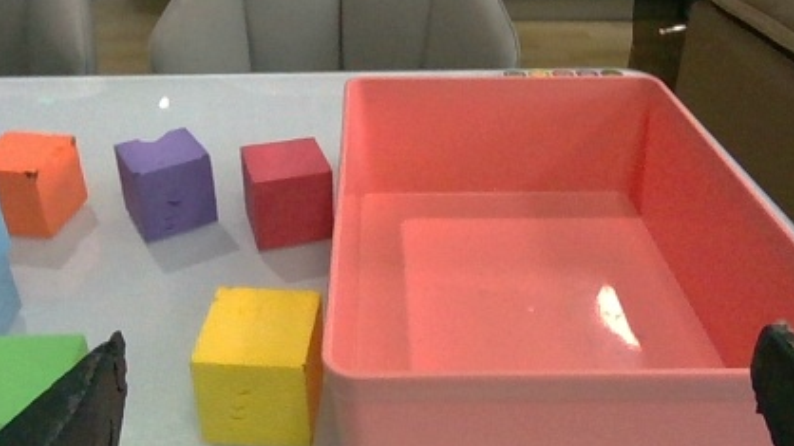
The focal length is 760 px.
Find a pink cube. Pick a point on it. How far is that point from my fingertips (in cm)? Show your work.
Where the fingertips would meet: at (406, 351), depth ≈ 10.0 cm
Pink cube: at (289, 173), depth ≈ 55.2 cm
Forward = object depth − fingertip depth = 55.2 − 10.0 = 45.2 cm
Right of the fingertips ≈ -5.0 cm
Down from the fingertips ≈ -2.8 cm
Total distance = √(forward² + right² + down²) = √(45.2² + (-5.0)² + (-2.8)²) = 45.6 cm
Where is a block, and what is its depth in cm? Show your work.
Pixel: (255, 363)
Opposite edges: (252, 445), (261, 289)
Size in the image = √((261 − 252)² + (445 − 289)²) = 156 px
Actual size ≈ 8.3 cm
Depth = focal length × actual size ÷ size in the image = 760 × 8.3 ÷ 156 = 40.4 cm
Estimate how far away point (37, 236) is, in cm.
59.2
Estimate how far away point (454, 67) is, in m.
1.03
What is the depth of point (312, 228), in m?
0.58
